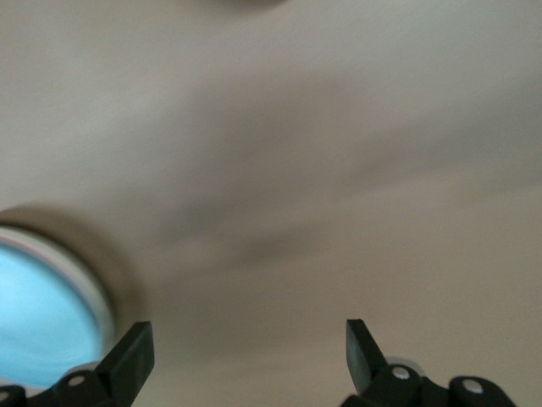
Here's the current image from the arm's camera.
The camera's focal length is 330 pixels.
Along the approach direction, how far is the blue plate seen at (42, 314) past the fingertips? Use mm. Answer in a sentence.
The forward distance from the fingertips along the gripper's pointing direction to the blue plate seen at (42, 314) is 159mm.

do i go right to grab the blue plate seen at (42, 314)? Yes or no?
No.

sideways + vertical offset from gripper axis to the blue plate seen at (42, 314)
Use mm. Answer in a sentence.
To line the gripper up with the blue plate seen at (42, 314) in its own frame, it should move 220mm left and 69mm down.

